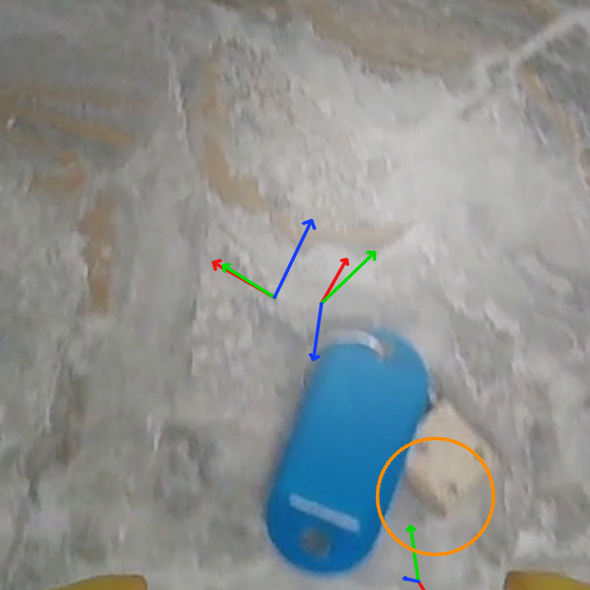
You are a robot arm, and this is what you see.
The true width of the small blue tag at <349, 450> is 2 centimeters.
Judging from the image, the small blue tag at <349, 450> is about 5 centimeters long.
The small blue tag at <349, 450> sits 16 centimeters from the camera.
